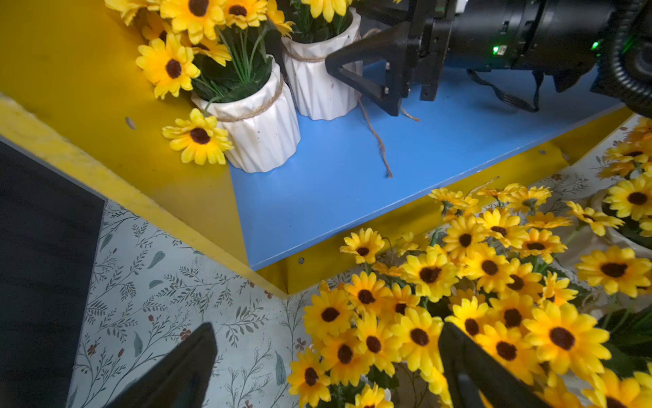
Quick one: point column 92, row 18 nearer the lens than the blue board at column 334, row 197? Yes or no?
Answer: Yes.
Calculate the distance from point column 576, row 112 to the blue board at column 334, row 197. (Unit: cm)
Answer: 27.5cm.
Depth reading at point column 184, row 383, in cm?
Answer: 7.6cm.
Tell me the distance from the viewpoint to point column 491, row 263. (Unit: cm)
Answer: 18.8cm.
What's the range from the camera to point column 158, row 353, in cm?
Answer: 31.4cm.
